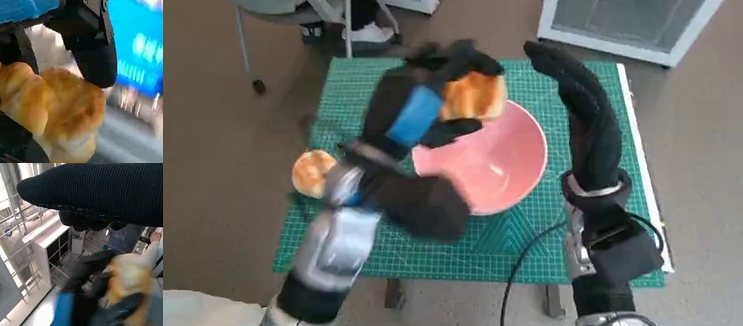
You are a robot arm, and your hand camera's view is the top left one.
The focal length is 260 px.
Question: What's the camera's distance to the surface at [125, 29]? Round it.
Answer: 1.12 meters

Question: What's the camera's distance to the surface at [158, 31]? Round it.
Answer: 1.14 meters

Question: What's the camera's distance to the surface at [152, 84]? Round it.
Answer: 1.19 meters

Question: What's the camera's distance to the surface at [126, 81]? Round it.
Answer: 1.17 meters

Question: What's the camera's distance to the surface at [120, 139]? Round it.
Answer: 1.03 meters

